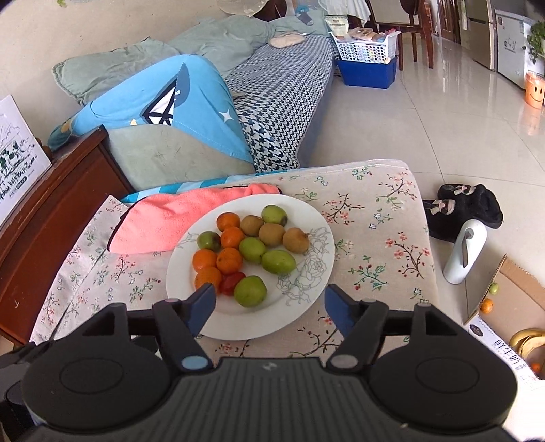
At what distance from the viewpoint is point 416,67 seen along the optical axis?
1.612m

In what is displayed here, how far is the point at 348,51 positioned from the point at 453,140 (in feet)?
3.015

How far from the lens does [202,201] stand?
1.242 ft

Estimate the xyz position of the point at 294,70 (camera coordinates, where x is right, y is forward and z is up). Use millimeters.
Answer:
(97, 806, 588)

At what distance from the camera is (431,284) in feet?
0.719

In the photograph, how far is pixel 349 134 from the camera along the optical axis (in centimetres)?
106.7

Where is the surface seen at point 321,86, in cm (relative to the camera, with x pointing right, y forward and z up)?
(24.8, 104.6, 67.6)

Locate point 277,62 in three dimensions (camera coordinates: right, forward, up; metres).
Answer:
(0.040, 0.918, 0.717)

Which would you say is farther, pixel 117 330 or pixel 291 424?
pixel 117 330

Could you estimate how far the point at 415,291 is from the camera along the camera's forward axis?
0.218 metres

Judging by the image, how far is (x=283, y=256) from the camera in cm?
25.7

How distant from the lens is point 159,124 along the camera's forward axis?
39.9 centimetres

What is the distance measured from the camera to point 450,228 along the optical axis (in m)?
0.539

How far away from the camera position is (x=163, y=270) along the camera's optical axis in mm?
332

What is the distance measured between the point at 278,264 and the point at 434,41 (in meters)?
4.449

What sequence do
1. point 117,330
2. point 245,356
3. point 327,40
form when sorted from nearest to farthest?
point 117,330
point 245,356
point 327,40

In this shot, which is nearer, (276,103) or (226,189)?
(226,189)

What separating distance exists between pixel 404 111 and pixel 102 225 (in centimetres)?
139.9

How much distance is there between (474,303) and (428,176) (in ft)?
1.591

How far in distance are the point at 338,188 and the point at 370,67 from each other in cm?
146.8

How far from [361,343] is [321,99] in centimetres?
124.2

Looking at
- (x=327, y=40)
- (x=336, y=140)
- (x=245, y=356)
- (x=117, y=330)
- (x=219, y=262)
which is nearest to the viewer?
(x=117, y=330)

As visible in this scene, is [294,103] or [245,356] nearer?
[245,356]
